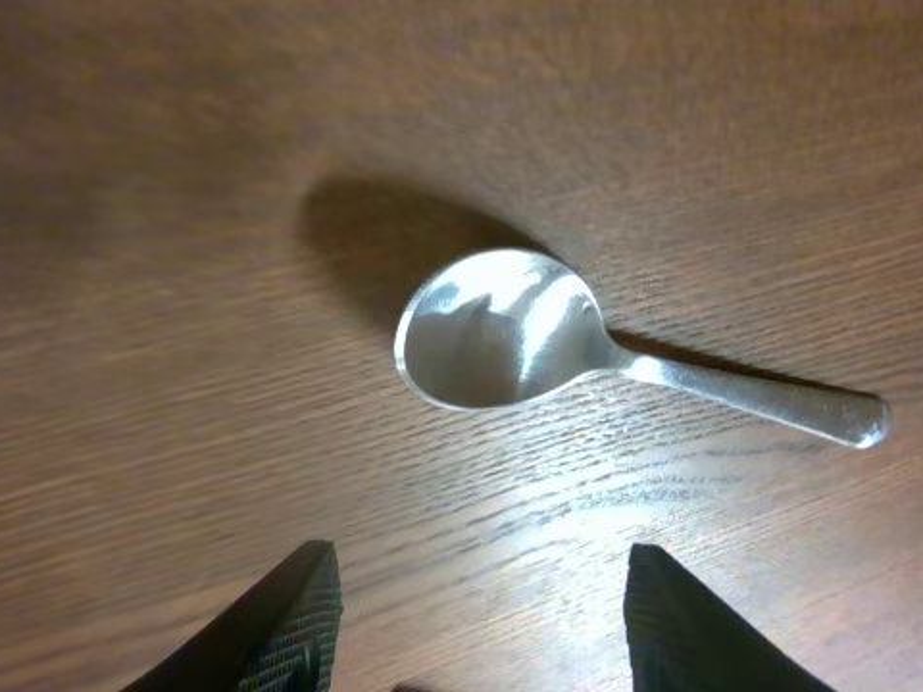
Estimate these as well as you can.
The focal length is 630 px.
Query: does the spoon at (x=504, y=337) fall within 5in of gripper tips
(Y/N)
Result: Y
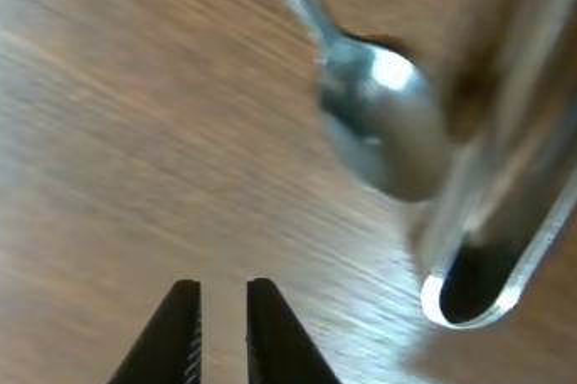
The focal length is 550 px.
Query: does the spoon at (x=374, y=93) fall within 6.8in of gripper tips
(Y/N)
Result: Y
